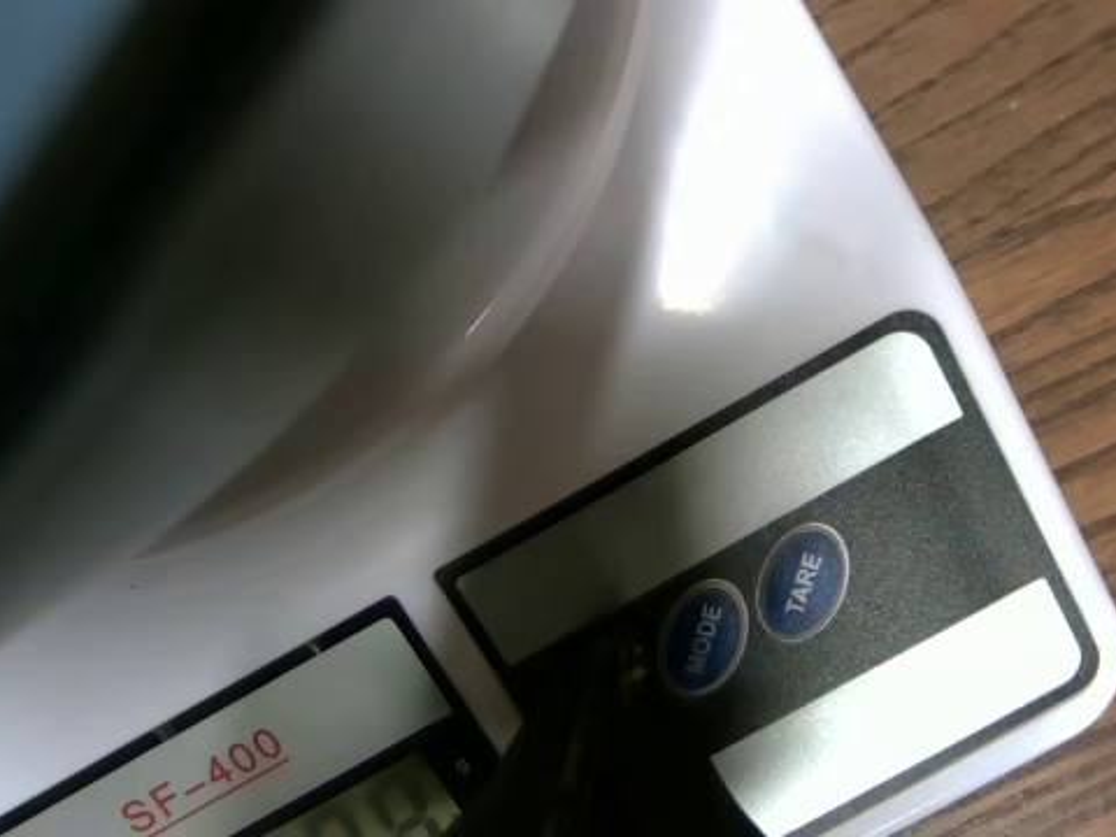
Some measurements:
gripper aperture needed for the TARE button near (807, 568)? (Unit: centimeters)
1.1 cm
